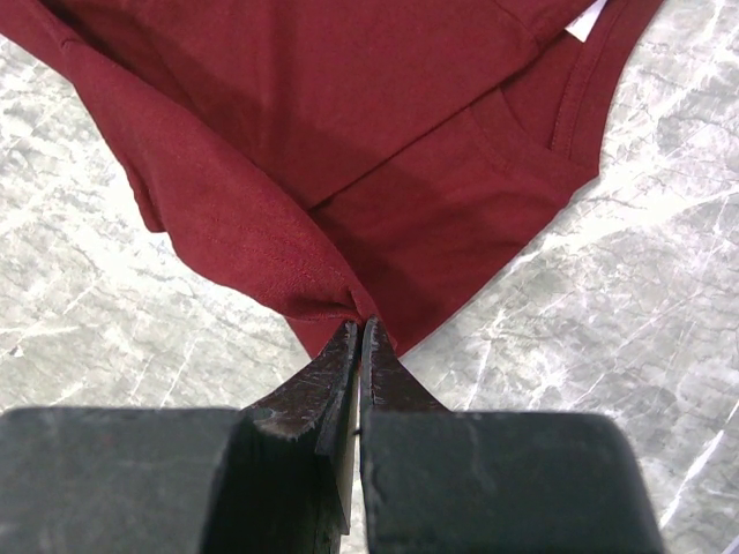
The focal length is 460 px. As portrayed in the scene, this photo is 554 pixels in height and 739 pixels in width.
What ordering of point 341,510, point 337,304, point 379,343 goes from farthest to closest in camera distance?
point 337,304 > point 379,343 > point 341,510

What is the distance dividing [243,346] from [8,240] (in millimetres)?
193

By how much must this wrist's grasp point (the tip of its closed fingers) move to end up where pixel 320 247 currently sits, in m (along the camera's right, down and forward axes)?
(-0.018, -0.029, 0.034)

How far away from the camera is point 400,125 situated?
0.852ft

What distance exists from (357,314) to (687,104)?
0.706ft

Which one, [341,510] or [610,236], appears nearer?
[341,510]

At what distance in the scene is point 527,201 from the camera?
24.4cm

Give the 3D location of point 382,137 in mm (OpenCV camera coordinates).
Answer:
(2, -79, 262)

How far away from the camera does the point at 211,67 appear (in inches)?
10.91

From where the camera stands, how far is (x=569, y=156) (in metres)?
0.243

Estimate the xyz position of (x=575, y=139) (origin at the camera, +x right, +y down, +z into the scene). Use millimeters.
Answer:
(106, -73, 243)

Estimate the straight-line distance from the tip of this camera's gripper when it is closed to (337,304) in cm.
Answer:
2.1

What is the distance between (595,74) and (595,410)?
0.603 ft

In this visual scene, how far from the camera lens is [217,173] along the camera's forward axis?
0.214 m

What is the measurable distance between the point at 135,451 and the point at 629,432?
0.916 feet

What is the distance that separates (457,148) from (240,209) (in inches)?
4.90

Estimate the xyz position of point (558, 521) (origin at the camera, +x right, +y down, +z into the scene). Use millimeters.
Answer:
(12, 16, 29)

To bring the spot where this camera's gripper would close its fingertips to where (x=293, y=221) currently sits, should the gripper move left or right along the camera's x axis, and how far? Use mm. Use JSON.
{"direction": "left", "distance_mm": 31}

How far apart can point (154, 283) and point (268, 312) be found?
0.083 m

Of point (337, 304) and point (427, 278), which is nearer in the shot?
point (337, 304)

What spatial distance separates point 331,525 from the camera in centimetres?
7.0

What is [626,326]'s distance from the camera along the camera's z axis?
9.75 inches

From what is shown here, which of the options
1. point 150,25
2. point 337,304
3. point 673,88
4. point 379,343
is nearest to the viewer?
point 379,343

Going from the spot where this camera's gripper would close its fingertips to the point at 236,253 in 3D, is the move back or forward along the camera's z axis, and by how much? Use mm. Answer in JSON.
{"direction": "forward", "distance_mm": 62}

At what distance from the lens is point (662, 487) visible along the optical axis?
0.814 ft

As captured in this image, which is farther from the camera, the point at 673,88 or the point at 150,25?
the point at 150,25

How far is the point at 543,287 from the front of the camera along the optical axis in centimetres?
25.5
